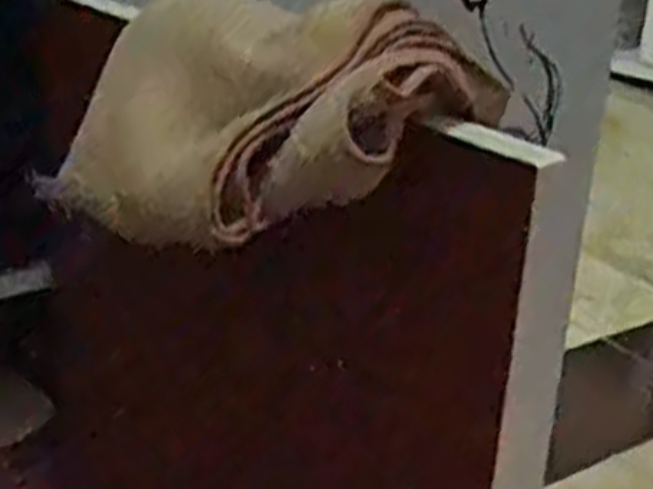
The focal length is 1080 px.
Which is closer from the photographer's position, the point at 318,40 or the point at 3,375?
the point at 318,40

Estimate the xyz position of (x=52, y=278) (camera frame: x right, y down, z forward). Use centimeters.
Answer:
(-14.9, 1.8, 59.5)

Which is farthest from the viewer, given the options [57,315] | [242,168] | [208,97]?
[57,315]

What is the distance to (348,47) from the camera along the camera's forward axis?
1.161ft

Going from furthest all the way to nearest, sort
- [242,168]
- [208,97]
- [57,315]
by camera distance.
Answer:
[57,315], [208,97], [242,168]

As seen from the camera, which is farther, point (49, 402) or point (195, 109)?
point (49, 402)

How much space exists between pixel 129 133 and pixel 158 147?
18mm

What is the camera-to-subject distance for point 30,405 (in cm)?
62.1

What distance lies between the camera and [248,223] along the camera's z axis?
338 mm

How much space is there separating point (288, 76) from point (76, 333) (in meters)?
0.295

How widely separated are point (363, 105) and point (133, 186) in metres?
0.103

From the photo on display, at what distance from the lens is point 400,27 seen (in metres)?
0.372

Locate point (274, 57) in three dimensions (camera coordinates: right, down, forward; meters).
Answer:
(-0.017, -0.063, 0.365)

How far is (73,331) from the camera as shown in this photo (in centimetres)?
60.3

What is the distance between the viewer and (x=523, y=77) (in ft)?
2.353

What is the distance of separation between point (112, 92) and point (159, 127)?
0.119 ft

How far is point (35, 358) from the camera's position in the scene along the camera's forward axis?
0.613m

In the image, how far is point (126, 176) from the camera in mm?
386

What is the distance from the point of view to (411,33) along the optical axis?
374 millimetres

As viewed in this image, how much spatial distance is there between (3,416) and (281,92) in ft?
1.142

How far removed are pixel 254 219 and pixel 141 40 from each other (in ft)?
0.370

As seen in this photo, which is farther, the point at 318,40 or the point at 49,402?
the point at 49,402

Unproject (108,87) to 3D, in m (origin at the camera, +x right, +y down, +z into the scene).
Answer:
(-0.082, -0.059, 0.414)
